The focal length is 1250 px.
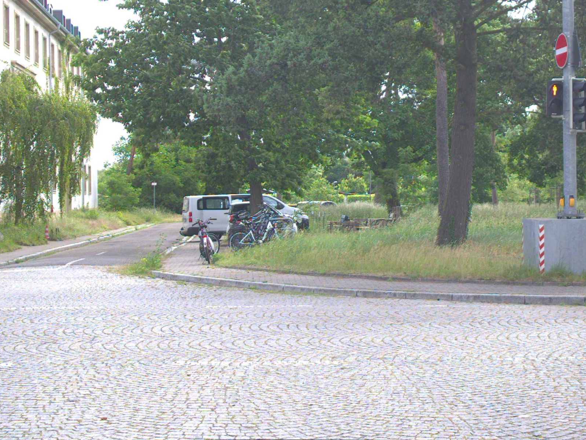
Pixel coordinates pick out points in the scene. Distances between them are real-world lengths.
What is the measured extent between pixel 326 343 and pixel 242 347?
895 millimetres

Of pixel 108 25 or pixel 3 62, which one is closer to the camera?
pixel 108 25

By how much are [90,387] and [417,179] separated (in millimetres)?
52272

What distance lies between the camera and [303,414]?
8.98 meters

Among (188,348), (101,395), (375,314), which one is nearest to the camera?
(101,395)

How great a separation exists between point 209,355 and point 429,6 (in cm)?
1354

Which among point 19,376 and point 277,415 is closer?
point 277,415

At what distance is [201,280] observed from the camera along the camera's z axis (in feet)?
80.9

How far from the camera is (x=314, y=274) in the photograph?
2427 cm

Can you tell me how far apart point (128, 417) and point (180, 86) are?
115 feet

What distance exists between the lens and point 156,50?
41.3 m

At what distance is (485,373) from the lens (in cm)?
1094

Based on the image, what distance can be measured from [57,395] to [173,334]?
4041 millimetres

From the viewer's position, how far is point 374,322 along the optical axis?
1511 cm

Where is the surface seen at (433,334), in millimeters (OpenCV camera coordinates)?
(1535, 1241, 13699)

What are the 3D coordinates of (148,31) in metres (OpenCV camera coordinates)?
(-5.19, -6.74, 45.16)

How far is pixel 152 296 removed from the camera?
20101 mm

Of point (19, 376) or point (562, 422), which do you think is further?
point (19, 376)

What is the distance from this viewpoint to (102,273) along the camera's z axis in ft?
87.2

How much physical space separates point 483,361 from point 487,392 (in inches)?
74.8

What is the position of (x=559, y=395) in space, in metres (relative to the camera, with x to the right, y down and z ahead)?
(2.05, 1.34, 9.70)

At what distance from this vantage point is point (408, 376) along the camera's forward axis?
35.4 ft

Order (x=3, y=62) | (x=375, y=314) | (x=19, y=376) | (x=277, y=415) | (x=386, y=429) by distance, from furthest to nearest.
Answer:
1. (x=3, y=62)
2. (x=375, y=314)
3. (x=19, y=376)
4. (x=277, y=415)
5. (x=386, y=429)
